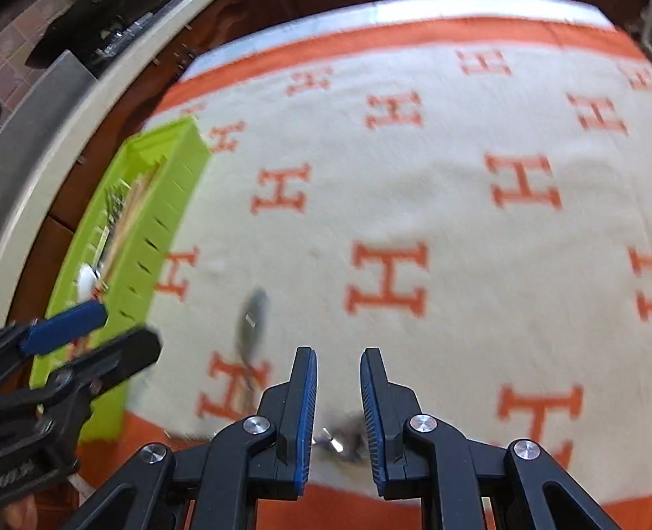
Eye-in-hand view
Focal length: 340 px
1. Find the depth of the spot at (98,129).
Roughly 406 mm.
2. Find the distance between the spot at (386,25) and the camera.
Roughly 336 mm.
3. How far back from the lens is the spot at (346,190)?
About 234 mm.
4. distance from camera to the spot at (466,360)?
The depth is 158 mm.
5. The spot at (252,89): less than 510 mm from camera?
yes
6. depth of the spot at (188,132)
280 mm or so.
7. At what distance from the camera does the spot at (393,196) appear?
I'd say 218 mm.
